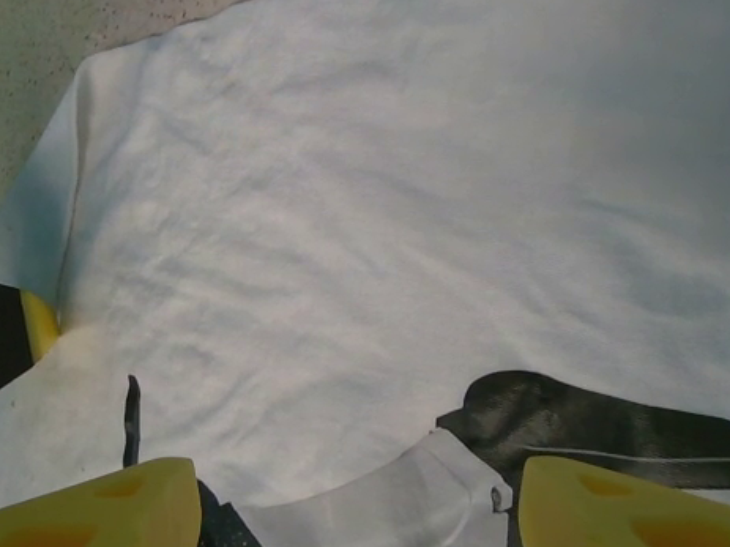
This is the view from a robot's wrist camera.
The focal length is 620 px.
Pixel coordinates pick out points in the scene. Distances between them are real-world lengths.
The point at column 349, row 281 lies at a distance from the point at column 569, row 191 of about 0.076 m.
The point at column 210, row 100 lies at a distance from the point at column 317, row 22 of about 0.060 m.
As the crow flies, the point at column 563, row 62 to the point at column 458, row 369 is 0.090 m.
The point at column 26, row 185 lies at roughly 0.350 m from the camera.
The point at column 317, row 22 has a depth from the camera of 0.221 m.
Measured from the camera, the point at column 349, row 281 is 0.204 m away.
